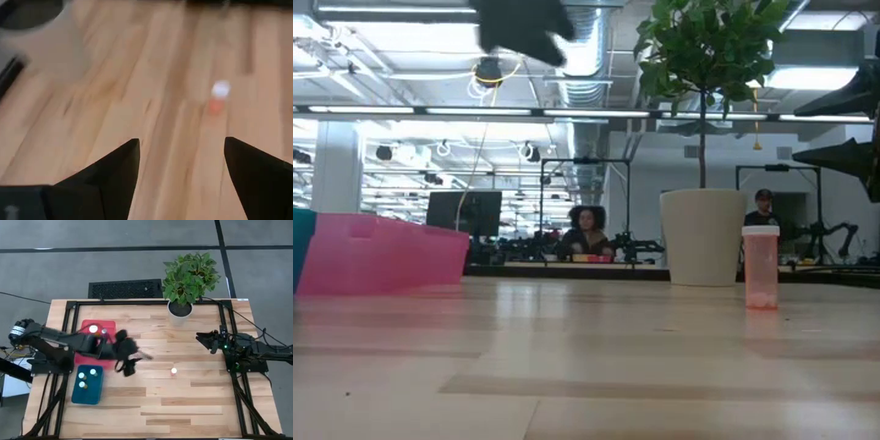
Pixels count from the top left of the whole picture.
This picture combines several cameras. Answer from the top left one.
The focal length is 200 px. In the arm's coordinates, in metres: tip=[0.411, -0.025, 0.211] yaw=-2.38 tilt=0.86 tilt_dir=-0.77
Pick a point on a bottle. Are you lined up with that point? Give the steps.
Bottle: pixel (219, 96)
Going straight down, the gripper lands at: (176, 194)
Error right in the picture ~ 0.075 m
Error up in the picture ~ 0.145 m
Picture right, in the arm's axes = (cos(yaw), sin(yaw)) = (cos(-2.38), sin(-2.38)) = (-0.724, -0.690)
Picture up, in the arm's axes = (-sin(yaw), cos(yaw)) = (0.690, -0.724)
Move = error right * picture right + error up * picture up = 0.075 * (-0.724, -0.690) + 0.145 * (0.690, -0.724) = (0.046, -0.157) m
New position = tip + move = (0.411, -0.025) + (0.046, -0.157) = (0.457, -0.182) m
Distance to move = sqrt(0.046**2 + (-0.157)**2) = 0.164 m
Lined up (within 0.02 m)? 0.164 >= 0.02, so no
